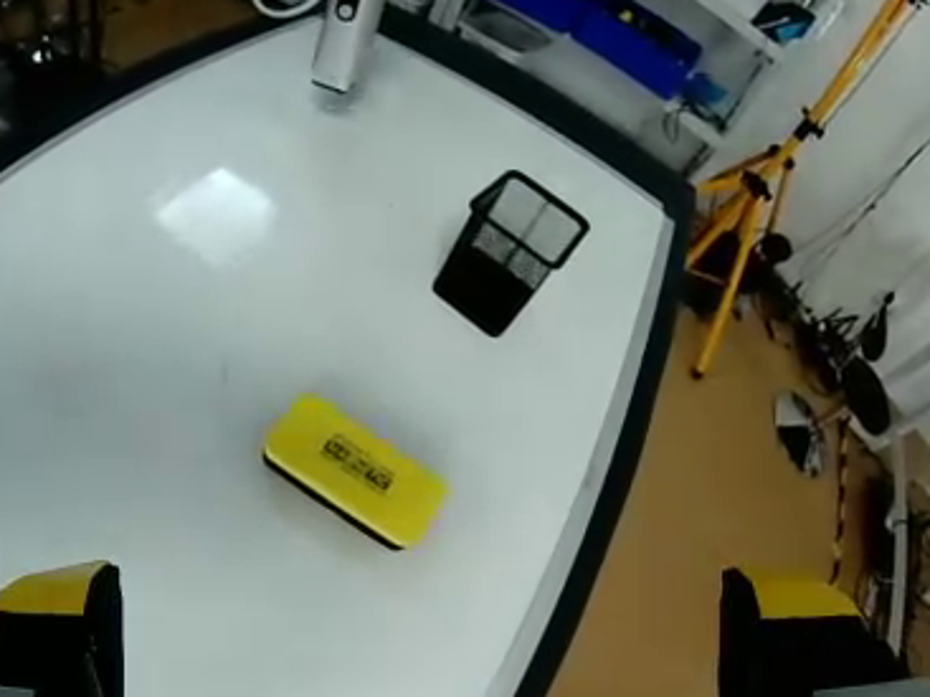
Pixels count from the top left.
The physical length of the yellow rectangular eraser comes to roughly 108 mm.
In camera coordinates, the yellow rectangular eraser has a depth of 307 mm.
